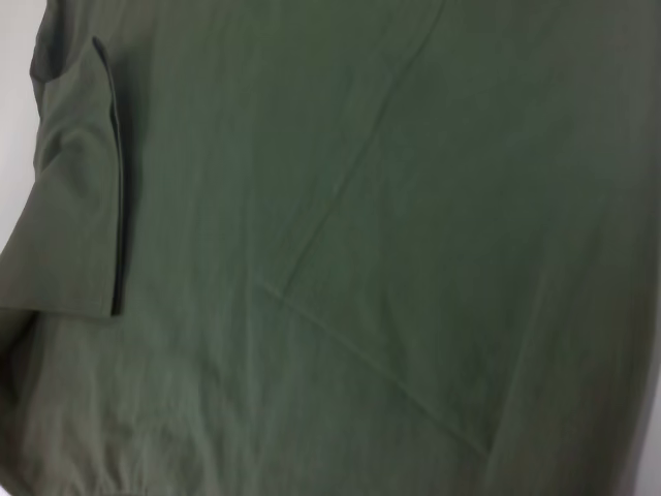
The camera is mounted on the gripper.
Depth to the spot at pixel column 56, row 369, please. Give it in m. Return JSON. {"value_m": 0.424}
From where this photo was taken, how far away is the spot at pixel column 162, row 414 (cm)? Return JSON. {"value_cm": 33.8}
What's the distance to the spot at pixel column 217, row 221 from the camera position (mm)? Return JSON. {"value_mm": 340}
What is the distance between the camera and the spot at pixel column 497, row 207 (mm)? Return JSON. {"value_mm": 231}
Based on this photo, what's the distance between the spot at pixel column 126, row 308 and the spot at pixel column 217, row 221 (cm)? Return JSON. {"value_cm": 9.2}
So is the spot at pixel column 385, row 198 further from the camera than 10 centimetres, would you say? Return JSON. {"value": true}
